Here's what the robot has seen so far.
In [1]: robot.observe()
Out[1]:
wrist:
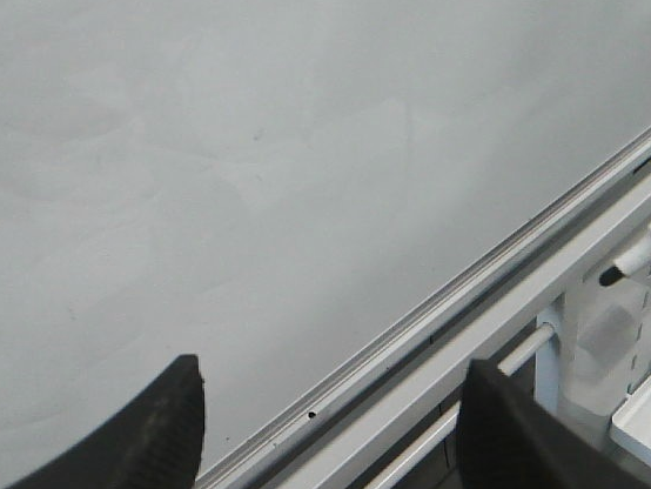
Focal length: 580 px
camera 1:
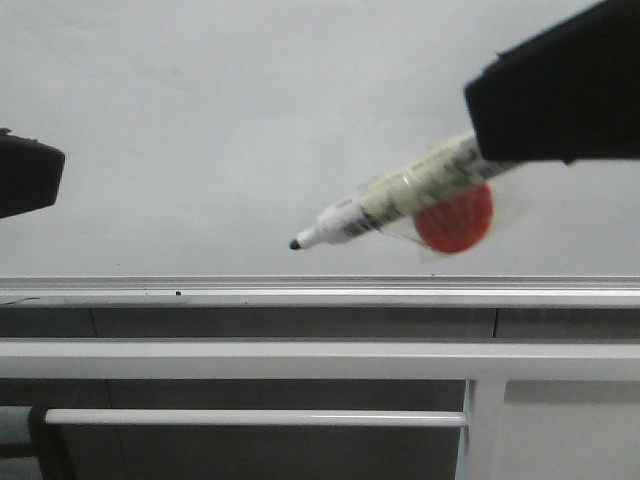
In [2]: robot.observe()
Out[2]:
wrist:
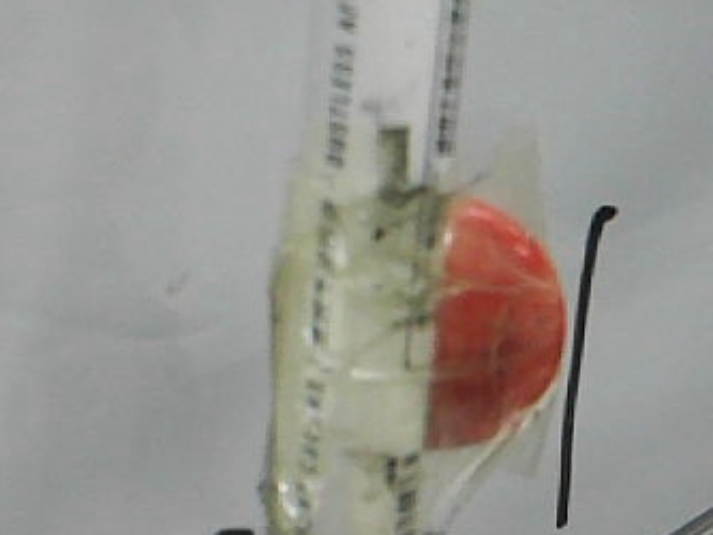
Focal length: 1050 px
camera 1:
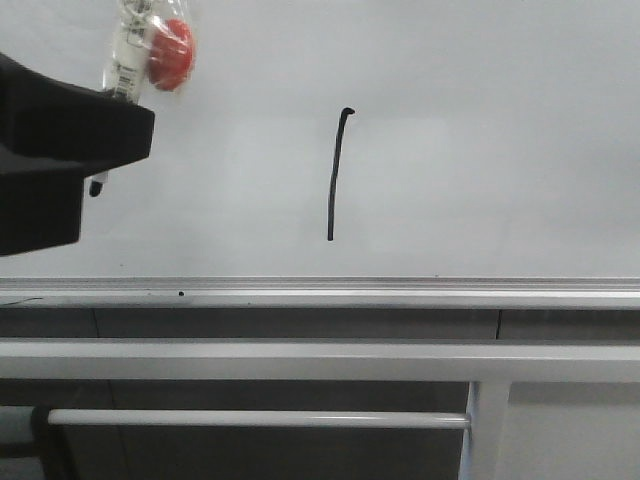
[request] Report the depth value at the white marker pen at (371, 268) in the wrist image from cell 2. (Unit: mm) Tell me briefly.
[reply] 87 millimeters, roughly.
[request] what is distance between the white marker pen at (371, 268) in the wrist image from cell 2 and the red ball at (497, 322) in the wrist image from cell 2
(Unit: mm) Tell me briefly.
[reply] Best guess: 19 millimeters.
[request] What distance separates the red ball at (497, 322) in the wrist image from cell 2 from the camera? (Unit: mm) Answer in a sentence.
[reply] Its depth is about 100 millimeters.
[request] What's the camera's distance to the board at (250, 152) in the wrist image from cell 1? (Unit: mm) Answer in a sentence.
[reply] I'd say 176 millimeters.
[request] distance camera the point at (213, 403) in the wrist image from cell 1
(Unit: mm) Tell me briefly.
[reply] 211 millimeters, roughly.
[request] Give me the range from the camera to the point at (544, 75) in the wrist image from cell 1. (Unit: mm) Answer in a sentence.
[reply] The camera is 264 millimeters from the point at (544, 75) in the wrist image from cell 1.
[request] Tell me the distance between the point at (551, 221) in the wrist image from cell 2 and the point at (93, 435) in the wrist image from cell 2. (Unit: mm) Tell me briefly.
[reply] ~92 millimeters
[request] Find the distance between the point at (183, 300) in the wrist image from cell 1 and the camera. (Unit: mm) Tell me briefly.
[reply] Around 183 millimeters.
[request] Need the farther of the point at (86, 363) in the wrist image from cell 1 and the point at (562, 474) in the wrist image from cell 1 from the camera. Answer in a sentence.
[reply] My answer is the point at (86, 363) in the wrist image from cell 1.
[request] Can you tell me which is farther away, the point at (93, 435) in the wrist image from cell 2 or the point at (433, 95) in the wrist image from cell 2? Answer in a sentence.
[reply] The point at (93, 435) in the wrist image from cell 2 is more distant.
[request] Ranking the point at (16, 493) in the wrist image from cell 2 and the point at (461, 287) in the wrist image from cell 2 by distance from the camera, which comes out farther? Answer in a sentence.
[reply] The point at (16, 493) in the wrist image from cell 2 is the farther one.
